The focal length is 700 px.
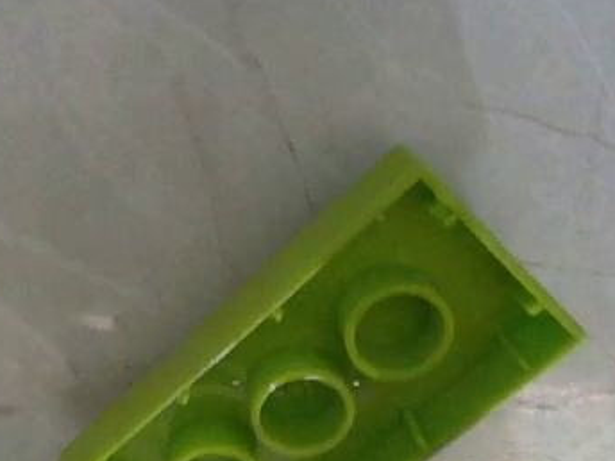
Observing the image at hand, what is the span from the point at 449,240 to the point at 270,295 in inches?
0.90

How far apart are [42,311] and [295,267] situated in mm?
36

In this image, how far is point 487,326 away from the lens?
95 millimetres

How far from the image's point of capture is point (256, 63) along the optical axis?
0.085m

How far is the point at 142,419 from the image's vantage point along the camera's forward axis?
87mm

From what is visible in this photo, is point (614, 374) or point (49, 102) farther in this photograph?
point (614, 374)

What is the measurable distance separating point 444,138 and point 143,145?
0.038 meters

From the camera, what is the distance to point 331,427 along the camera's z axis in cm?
9.3

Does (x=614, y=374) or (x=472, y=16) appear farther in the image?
(x=614, y=374)

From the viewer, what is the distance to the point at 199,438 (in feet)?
0.302

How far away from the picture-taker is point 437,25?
0.087 meters

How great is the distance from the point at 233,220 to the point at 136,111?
1.9 centimetres

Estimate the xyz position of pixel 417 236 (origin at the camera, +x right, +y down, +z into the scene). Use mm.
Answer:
(13, 1, 89)

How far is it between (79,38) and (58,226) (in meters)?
0.024

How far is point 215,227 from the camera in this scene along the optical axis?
0.092 meters

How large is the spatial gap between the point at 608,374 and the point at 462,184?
0.038 m

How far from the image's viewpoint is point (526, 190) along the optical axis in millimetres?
96

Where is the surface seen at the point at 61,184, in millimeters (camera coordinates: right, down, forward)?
(-32, -6, 87)

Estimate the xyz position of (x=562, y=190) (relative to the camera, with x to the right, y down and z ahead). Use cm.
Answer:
(3.3, -0.5, 9.7)

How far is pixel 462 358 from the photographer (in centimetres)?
9.6
